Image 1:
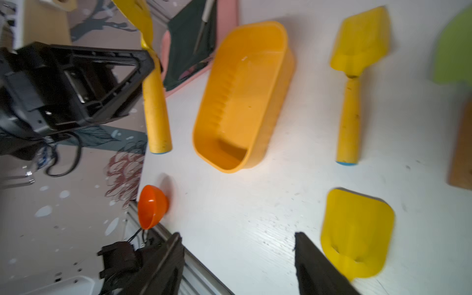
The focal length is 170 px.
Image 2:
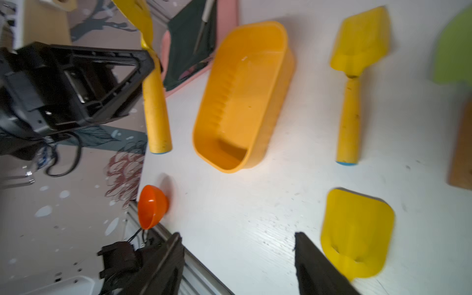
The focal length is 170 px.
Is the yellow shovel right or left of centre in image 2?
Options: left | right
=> right
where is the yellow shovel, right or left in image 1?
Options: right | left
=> right
